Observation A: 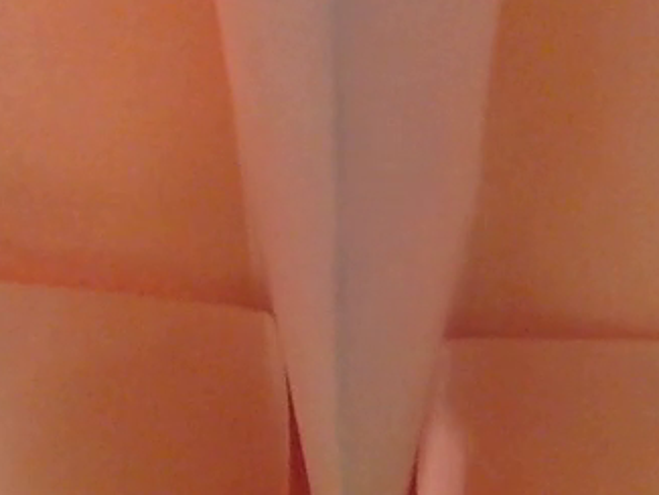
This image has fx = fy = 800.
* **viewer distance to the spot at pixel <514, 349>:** 8.3 centimeters.
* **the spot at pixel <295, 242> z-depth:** 7.9 centimeters.
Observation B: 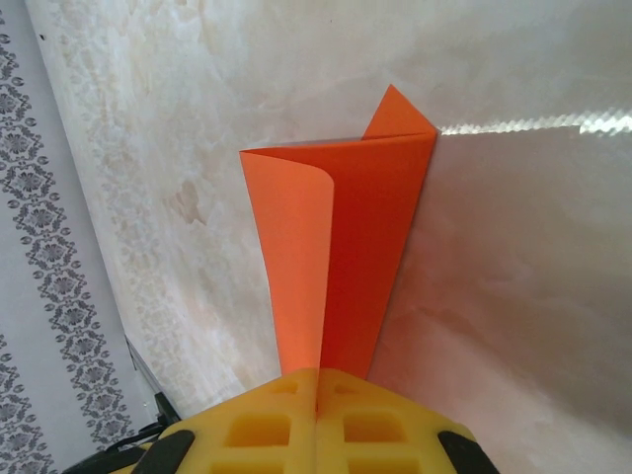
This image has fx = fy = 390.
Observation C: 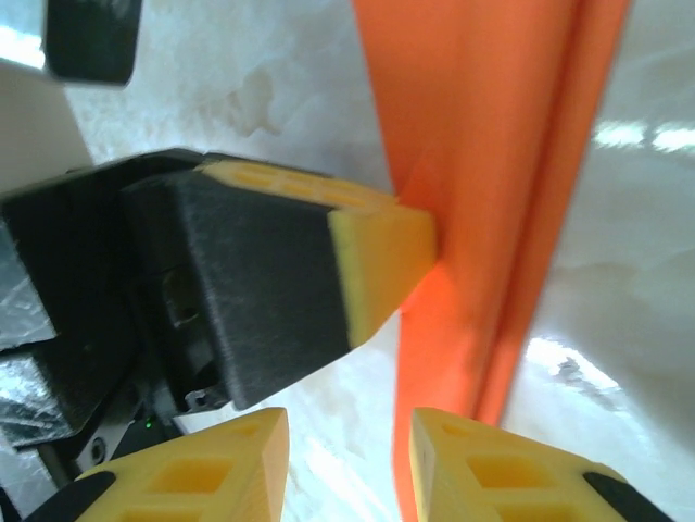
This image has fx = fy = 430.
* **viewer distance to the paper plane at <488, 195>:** 10.5 centimeters.
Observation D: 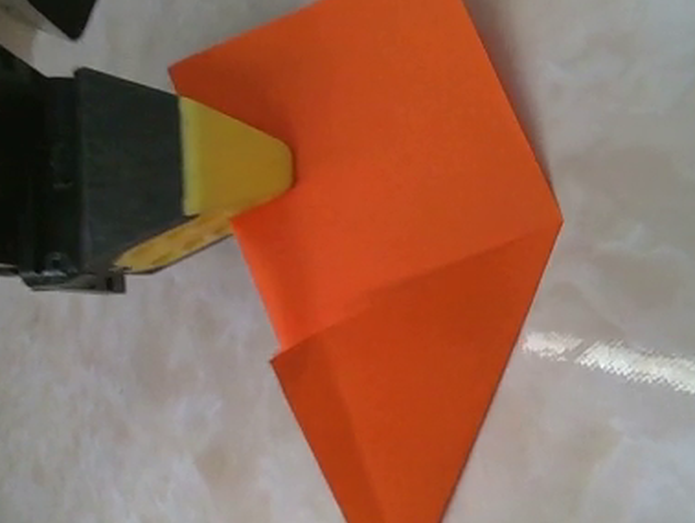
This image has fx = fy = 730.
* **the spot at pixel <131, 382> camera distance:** 37.6 centimeters.
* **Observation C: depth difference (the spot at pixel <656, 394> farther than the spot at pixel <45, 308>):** 2.0 centimeters.
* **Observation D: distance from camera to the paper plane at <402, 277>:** 21.2 centimeters.
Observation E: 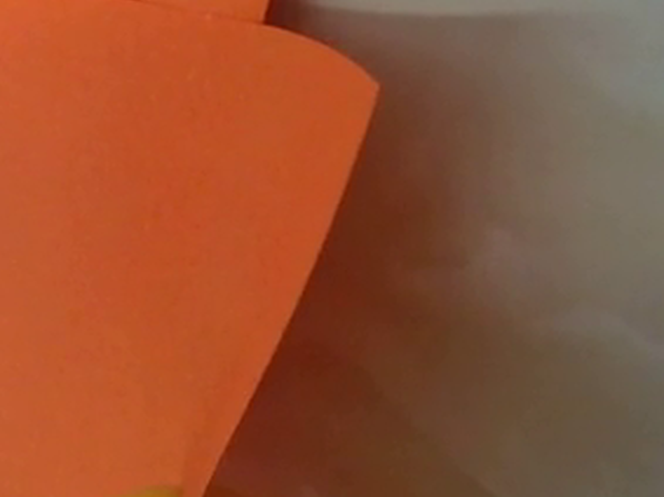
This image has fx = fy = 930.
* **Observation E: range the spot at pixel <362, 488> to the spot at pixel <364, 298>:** 2.3 centimeters.
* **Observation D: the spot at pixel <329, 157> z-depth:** 21.8 centimeters.
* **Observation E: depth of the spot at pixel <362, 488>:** 9.7 centimeters.
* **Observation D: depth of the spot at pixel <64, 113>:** 20.2 centimeters.
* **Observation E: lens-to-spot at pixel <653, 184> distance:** 6.6 centimeters.
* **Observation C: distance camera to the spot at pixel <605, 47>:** 8.3 centimeters.
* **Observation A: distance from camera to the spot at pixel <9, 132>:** 8.2 centimeters.
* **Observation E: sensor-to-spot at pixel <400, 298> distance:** 8.4 centimeters.
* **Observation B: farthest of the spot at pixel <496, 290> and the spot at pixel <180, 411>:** The spot at pixel <180, 411>.
